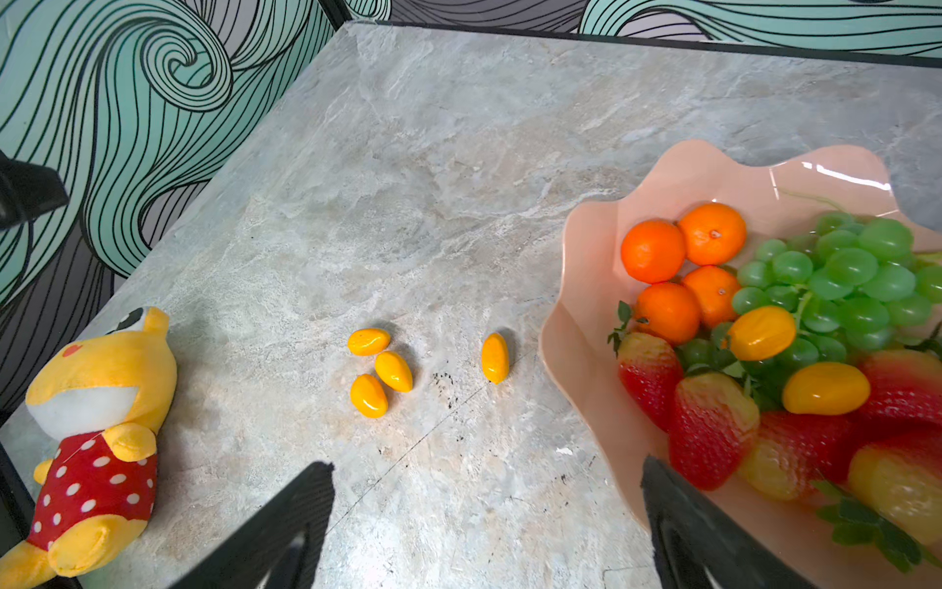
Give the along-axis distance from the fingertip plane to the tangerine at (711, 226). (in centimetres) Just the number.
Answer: 16.1
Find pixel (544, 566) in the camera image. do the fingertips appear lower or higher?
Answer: Higher.
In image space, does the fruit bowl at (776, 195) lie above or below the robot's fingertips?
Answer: Above.
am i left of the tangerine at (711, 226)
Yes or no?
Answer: Yes.
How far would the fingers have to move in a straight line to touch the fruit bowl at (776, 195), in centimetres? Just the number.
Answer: 27.6
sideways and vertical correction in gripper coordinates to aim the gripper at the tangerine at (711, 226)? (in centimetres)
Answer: right 16.0 / up 2.1
